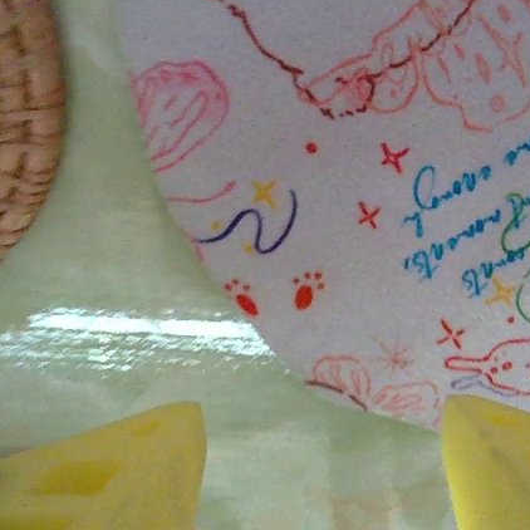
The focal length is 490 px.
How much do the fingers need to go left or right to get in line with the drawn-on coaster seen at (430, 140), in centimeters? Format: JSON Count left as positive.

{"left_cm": -2.1}

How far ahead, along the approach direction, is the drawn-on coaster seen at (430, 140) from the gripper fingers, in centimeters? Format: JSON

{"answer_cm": 2.6}

